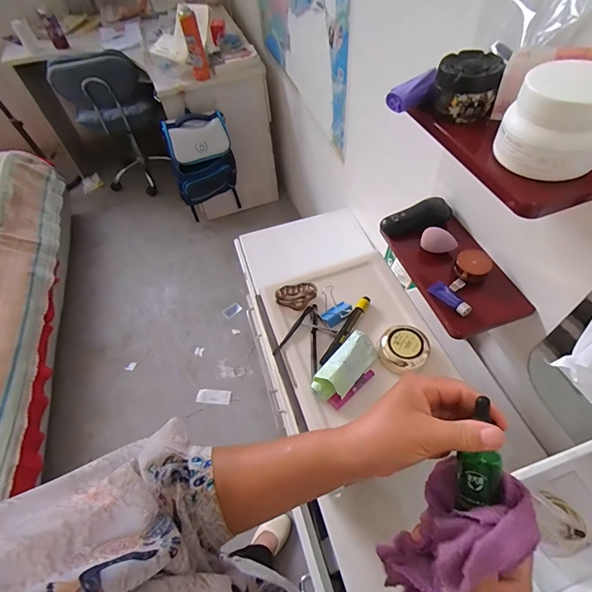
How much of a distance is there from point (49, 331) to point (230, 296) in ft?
2.562

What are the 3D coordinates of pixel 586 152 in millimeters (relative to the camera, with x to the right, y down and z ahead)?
(253, -125, 316)

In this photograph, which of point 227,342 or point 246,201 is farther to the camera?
point 246,201

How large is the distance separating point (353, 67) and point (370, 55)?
0.164 feet

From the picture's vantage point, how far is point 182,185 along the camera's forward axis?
5.685ft

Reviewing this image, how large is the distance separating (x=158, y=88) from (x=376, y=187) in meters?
1.069

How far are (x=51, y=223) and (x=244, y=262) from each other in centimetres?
125.2

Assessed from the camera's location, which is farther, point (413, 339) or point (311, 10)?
point (311, 10)

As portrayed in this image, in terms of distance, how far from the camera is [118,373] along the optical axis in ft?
5.425

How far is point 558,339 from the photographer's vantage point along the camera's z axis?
1.667 feet

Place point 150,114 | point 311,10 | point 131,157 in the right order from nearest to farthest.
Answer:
point 311,10
point 150,114
point 131,157

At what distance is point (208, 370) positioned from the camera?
5.204 feet

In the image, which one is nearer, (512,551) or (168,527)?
(512,551)

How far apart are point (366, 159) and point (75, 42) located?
5.470 ft

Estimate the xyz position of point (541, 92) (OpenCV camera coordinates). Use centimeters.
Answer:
(21.4, -17.7, 31.5)

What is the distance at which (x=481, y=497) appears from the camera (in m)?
0.272

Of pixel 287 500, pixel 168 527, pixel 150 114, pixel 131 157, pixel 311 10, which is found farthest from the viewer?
pixel 131 157

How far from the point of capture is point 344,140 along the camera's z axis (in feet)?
3.825

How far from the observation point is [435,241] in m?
0.593

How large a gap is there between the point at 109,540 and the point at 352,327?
40.1 centimetres

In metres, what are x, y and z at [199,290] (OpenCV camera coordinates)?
(-0.511, -0.031, 1.911)

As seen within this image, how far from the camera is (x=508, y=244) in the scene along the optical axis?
546 mm

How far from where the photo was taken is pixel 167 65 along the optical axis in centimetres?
165.3
